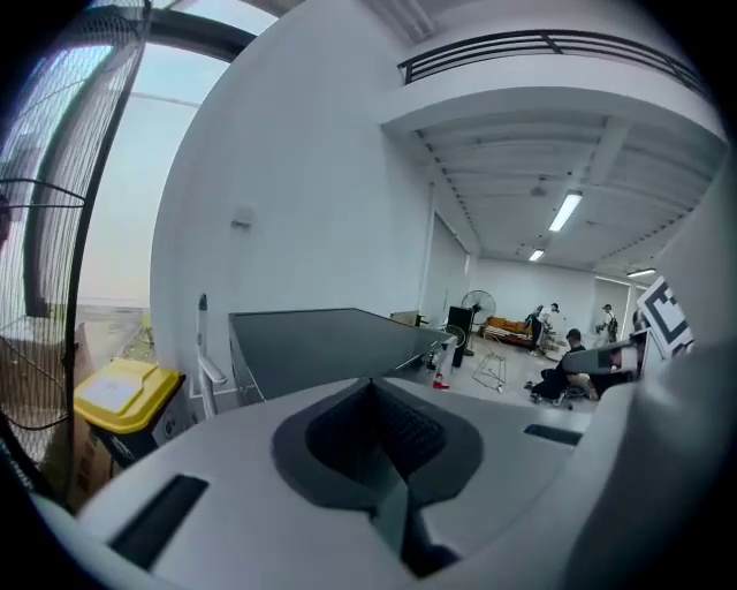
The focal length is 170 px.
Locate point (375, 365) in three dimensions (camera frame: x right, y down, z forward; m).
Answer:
(0.015, 0.147, 0.341)

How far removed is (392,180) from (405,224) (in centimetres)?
45.0

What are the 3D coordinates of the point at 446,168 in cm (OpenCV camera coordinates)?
(102.5, -167.1, 188.9)

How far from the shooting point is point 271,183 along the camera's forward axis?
71.0cm

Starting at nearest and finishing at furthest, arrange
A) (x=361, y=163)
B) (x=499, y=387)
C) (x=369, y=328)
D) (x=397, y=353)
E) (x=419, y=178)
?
(x=397, y=353) < (x=369, y=328) < (x=361, y=163) < (x=419, y=178) < (x=499, y=387)

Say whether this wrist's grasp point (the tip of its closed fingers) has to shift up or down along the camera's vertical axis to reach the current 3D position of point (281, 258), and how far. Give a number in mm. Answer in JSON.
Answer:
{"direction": "up", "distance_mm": 241}

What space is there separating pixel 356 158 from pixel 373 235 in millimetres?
596

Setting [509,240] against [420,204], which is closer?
[420,204]

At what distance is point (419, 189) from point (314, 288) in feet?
5.510

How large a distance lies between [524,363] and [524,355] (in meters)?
0.667

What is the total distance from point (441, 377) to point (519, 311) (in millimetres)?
5374

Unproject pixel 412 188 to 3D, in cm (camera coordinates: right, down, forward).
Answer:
(47.3, -114.7, 166.8)

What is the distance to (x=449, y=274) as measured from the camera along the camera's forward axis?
11.844 ft

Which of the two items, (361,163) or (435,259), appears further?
(435,259)

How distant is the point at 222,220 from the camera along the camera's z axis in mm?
593

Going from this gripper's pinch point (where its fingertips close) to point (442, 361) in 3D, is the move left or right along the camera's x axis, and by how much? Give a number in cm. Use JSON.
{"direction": "right", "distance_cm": 70.5}

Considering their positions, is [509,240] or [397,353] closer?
[397,353]

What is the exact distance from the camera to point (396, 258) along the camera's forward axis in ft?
5.385

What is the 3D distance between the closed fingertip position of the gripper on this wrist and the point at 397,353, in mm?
329

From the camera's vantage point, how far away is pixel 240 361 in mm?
318

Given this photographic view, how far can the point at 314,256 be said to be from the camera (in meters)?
0.988

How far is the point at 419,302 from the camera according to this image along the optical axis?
2.149 meters

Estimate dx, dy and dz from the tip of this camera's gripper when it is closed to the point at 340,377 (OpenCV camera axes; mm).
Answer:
(-58, 91, 174)

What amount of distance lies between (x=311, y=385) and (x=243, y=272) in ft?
2.364

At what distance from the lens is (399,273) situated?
1.717m

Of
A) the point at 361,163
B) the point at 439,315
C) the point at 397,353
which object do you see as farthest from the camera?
the point at 439,315

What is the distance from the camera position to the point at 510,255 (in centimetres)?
447.5
